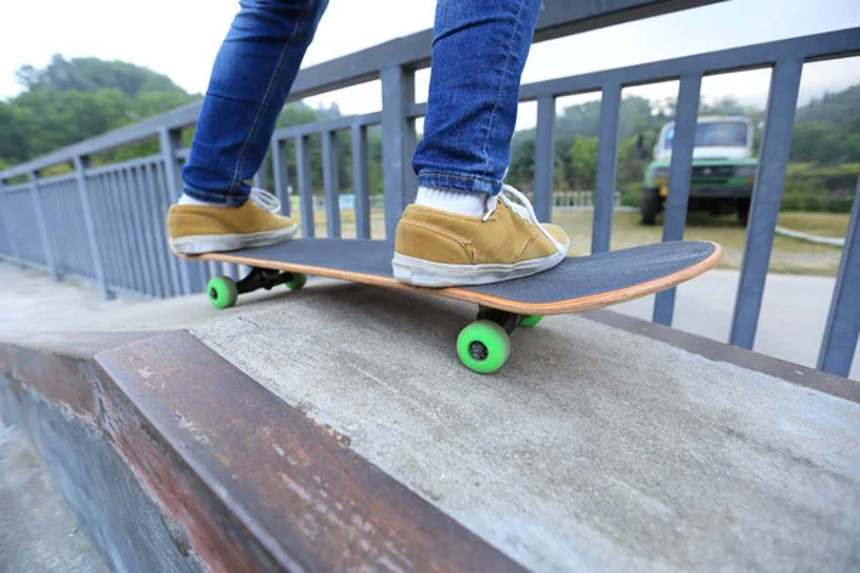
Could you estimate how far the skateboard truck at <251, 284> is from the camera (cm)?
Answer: 103.9 centimeters.
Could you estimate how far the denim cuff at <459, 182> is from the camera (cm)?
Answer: 63.5 centimeters.
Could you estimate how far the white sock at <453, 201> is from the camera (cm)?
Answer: 64.4 centimeters.
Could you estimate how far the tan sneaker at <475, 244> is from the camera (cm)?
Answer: 63.7 centimeters.
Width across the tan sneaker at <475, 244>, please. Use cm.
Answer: 9.1 centimeters.
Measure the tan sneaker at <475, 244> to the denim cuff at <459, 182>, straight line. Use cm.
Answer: 8.4 centimeters.
